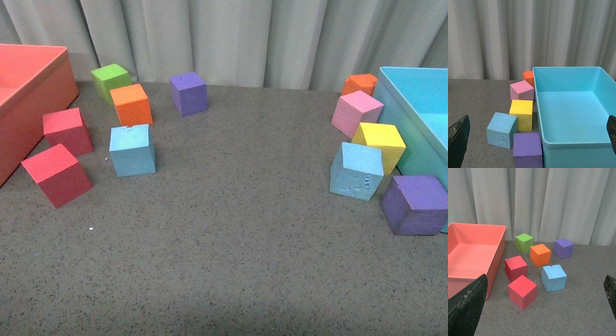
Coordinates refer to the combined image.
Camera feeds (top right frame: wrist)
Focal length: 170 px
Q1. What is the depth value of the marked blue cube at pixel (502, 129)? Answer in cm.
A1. 39.1 centimetres

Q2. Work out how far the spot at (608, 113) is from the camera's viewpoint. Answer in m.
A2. 0.535 metres

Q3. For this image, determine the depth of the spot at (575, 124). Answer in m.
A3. 0.495 metres

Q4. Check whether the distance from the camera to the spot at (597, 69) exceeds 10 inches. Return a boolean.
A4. true

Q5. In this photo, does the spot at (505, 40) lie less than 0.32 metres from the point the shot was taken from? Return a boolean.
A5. false

